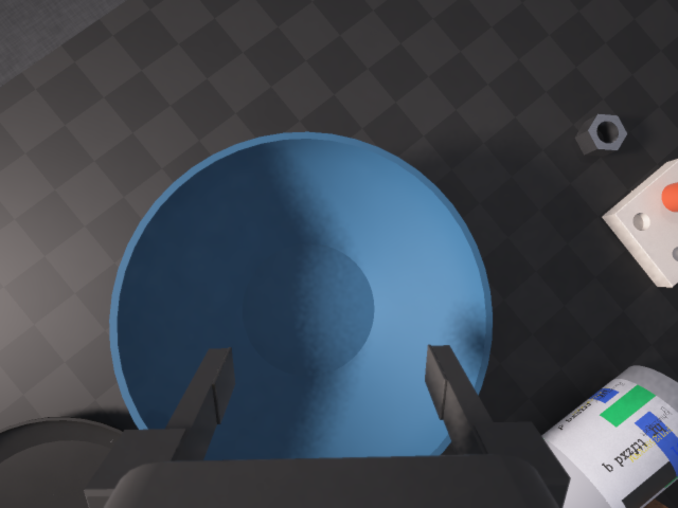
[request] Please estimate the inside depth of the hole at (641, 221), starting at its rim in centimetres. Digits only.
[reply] 0.5
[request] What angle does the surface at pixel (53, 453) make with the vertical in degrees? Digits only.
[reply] 90
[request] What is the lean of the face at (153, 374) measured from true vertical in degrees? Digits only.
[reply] 33
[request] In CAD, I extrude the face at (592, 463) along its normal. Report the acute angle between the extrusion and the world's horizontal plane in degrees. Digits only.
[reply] 47
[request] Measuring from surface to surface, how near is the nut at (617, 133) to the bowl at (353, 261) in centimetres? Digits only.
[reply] 14.0
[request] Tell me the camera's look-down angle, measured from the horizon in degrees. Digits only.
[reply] 85
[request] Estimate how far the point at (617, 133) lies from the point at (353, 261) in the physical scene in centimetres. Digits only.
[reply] 21.2
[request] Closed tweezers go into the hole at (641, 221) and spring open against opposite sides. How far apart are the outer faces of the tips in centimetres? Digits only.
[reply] 1.3
